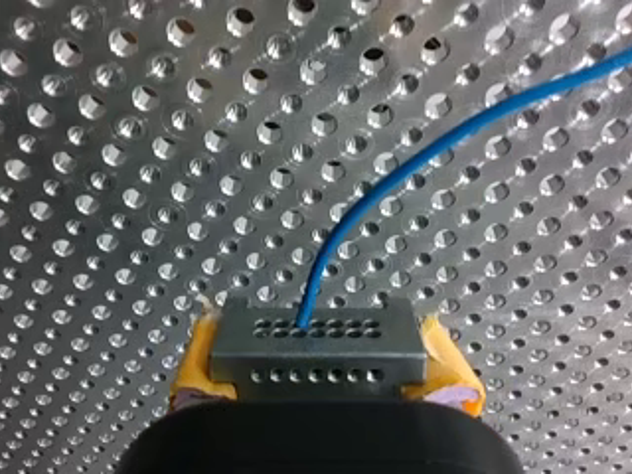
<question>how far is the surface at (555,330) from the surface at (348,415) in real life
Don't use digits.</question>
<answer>Nine inches.</answer>
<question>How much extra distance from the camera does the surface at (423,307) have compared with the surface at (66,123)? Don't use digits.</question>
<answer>Two inches.</answer>
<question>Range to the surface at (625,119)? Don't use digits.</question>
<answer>Eight inches.</answer>
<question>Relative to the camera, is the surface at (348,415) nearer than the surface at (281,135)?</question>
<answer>Yes.</answer>
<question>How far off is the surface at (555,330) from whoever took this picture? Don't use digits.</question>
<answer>Eleven inches.</answer>
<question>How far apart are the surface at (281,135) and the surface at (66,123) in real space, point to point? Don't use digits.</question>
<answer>Three inches.</answer>
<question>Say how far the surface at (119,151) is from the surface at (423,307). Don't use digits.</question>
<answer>Six inches.</answer>
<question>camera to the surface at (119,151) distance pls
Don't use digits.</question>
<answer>Nine inches.</answer>
